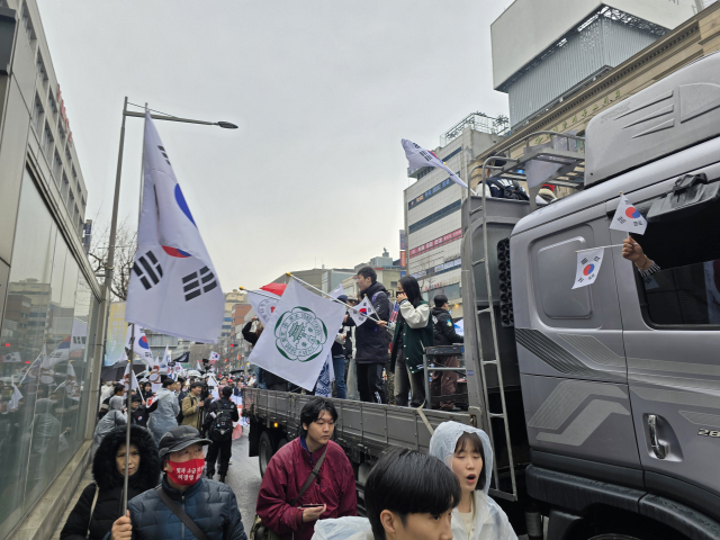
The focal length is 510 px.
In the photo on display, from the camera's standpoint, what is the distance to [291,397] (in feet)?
23.2

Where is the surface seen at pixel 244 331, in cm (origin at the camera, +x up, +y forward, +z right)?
(-107, 884, -201)

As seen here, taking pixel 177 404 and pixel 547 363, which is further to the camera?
pixel 177 404

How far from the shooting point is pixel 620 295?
2846 millimetres

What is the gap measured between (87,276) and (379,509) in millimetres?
9847

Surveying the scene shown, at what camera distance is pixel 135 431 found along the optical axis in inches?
143

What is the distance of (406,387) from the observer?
5.73 m

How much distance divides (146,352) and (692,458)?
12.9 metres

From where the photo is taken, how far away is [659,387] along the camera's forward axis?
2.57 meters

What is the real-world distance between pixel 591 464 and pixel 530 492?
52cm

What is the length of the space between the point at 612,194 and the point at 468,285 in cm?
128

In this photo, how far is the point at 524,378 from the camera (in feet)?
11.3

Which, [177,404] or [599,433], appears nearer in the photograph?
[599,433]

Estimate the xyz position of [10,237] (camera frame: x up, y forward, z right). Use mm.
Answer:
(228, 3611, -2484)

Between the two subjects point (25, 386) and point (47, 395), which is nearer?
point (25, 386)

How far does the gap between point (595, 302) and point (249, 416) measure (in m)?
8.00

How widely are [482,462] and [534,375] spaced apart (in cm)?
96

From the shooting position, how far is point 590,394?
2.95 meters

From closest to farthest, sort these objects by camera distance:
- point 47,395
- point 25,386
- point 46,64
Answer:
1. point 25,386
2. point 47,395
3. point 46,64

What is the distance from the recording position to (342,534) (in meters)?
1.72

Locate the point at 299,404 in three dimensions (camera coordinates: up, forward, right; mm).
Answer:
(-1772, 6691, -793)

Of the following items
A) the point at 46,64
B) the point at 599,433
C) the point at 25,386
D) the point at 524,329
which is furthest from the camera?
the point at 46,64

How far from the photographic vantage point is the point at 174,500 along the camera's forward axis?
2777 millimetres
